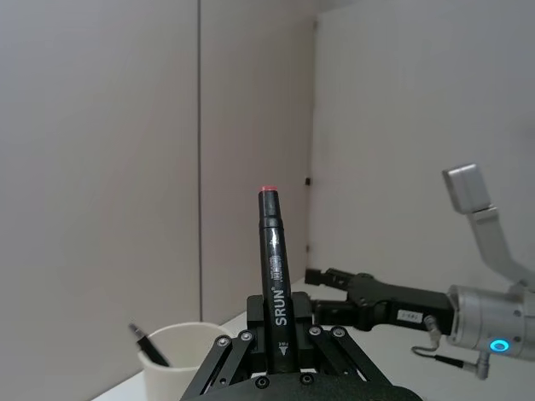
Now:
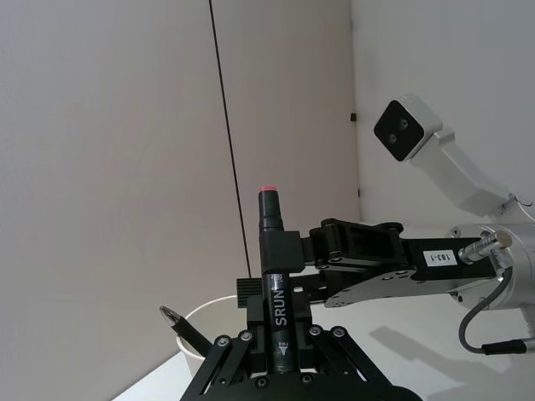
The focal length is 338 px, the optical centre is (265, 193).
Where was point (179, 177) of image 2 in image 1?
[153, 216]
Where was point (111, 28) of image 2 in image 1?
[118, 89]
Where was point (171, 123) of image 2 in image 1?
[154, 170]
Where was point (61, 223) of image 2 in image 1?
[47, 245]
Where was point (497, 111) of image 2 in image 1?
[421, 192]
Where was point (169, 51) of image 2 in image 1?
[161, 111]
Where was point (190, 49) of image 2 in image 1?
[178, 111]
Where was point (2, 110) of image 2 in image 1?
[19, 144]
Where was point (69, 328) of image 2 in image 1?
[33, 343]
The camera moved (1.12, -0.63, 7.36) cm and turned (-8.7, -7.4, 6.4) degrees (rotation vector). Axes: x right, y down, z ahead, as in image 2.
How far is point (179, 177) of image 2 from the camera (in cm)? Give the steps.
Match in image 1: (153, 216)
Lens distortion: small
Corrected for the turn = (153, 216) rotated by (8.7, 7.4, -6.4) degrees = (200, 174)
Disparity in x = 200 − 179 = 21 px
Pixels from centre = 200 − 265 = -65 px
Depth = (focal length × move right − pixels from centre × move ahead) ÷ disparity = (338 × 1.12 − (-65) × 7.36) ÷ 21 = (378.56 − (-478.4)) ÷ 21 = 856.96 ÷ 21 = 40.8 cm
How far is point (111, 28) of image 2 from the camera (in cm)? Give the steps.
Match in image 1: (118, 89)
Lens distortion: small
Corrected for the turn = (118, 89) rotated by (8.7, 7.4, -6.4) degrees = (147, 52)
Disparity in x = 147 − 111 = 36 px
Pixels from centre = 147 − 265 = -118 px
Depth = (focal length × move right − pixels from centre × move ahead) ÷ disparity = (338 × 1.12 − (-118) × 7.36) ÷ 36 = (378.56 − (-868.48)) ÷ 36 = 1247.04 ÷ 36 = 34.6 cm
